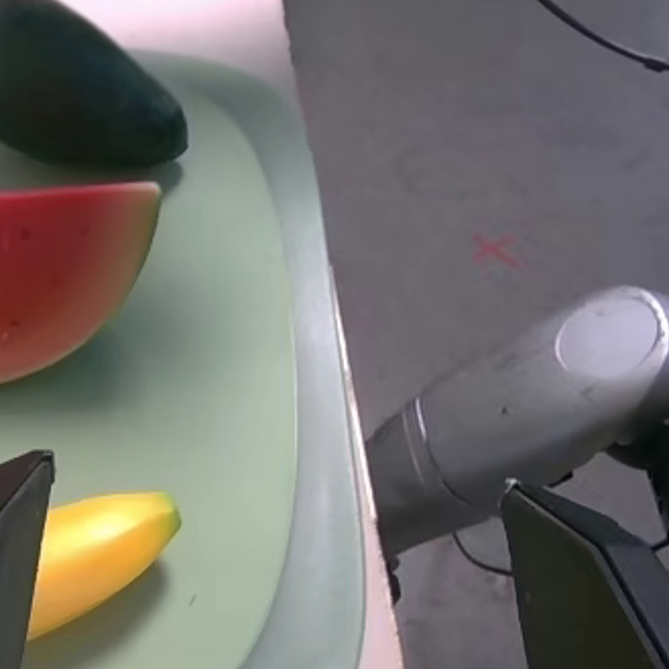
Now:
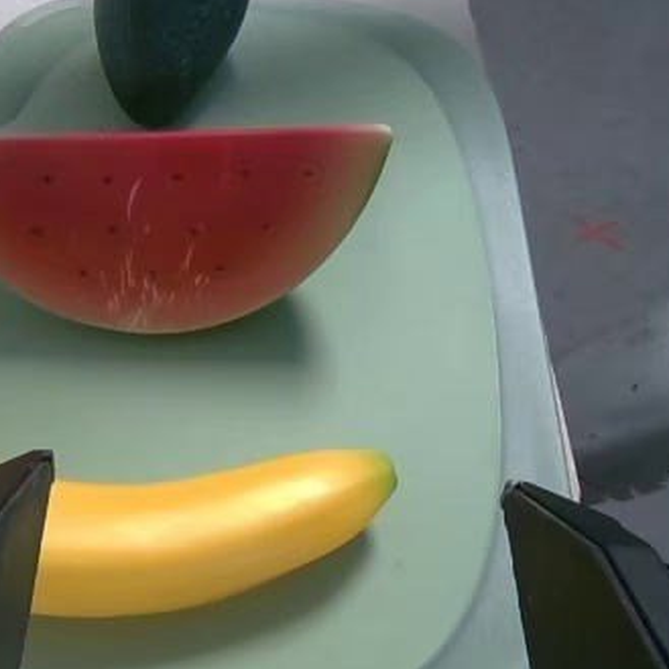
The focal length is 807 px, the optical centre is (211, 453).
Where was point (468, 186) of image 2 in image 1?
[278, 229]
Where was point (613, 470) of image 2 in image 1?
[486, 490]
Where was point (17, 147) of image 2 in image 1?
out of view
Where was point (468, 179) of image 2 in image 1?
[279, 223]
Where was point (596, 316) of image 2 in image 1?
[496, 334]
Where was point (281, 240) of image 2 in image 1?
[68, 294]
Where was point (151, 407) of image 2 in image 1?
out of view
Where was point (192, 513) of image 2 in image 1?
out of view
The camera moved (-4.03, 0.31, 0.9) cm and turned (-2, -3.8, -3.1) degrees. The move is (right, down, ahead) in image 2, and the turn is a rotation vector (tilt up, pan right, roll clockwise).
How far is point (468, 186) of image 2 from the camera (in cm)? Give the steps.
In image 1: (278, 229)
Lens distortion: small
With the camera's turn undone = (278, 229) rotated by (2, 3.8, 3.1) degrees = (346, 202)
Shift in x = 346 - 468 = -122 px
Pixels from centre = 346 - 211 = 135 px
Depth = (focal length · move right - pixels from centre · move ahead) / shift = (807 · (-4.03) - 135 · 0.9) / (-122) = (-3252.21 - 121.5) / (-122) = -3373.71 / (-122) = 27.7 cm
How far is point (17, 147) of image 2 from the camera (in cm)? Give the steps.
In image 1: out of view, so can't triangulate
Depth by eye ≈ 19.6 cm
